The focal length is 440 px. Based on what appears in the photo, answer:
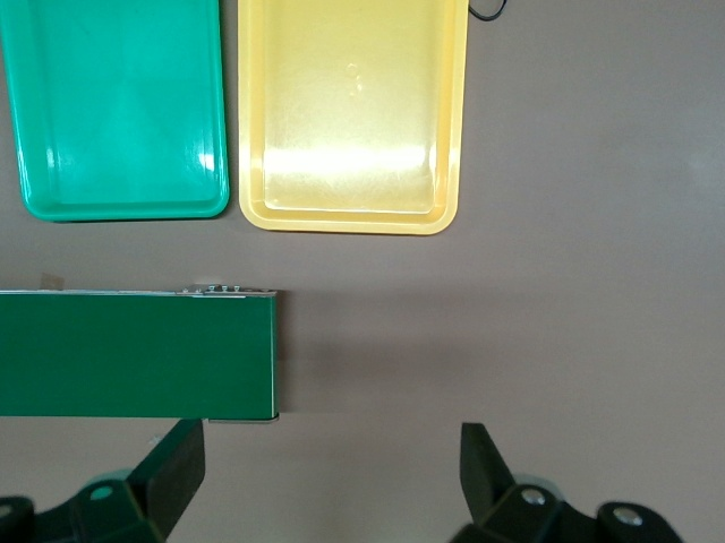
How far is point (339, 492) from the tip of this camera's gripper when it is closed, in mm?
511

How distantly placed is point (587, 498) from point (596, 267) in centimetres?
32.9

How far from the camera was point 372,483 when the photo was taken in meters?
0.61

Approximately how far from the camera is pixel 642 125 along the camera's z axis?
21.52 inches

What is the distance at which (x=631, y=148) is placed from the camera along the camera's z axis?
551 millimetres

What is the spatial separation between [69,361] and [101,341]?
1.81 inches

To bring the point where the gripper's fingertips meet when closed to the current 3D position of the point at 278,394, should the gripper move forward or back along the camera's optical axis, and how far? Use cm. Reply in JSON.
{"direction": "forward", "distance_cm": 37.6}

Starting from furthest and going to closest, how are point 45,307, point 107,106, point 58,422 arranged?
point 58,422 > point 107,106 > point 45,307

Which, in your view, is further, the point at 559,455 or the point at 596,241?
the point at 559,455

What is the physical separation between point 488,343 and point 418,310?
10.5 centimetres

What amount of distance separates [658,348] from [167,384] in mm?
634

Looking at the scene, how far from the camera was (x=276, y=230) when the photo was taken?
0.55m

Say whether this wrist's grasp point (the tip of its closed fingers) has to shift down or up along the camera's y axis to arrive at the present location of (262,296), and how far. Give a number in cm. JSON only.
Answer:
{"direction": "up", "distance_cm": 3.3}

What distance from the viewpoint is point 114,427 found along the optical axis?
59.3 centimetres

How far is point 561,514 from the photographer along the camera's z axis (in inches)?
3.92

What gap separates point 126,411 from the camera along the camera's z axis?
516 mm

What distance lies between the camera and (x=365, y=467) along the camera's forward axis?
0.60 m

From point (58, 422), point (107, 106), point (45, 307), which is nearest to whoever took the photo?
point (45, 307)

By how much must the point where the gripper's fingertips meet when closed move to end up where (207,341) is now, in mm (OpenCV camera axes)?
(-173, 20, 348)

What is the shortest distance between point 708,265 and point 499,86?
1.190 ft

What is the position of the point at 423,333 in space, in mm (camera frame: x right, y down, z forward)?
(76, 79, 580)

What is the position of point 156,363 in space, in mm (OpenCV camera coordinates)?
(-245, 106, 513)

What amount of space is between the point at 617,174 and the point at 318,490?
581mm

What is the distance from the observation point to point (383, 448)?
602 mm

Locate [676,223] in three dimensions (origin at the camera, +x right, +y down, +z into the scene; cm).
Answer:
(40.4, -6.5, 56.3)

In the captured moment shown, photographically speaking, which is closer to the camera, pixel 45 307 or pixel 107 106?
pixel 45 307

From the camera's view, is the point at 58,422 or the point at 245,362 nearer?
the point at 245,362
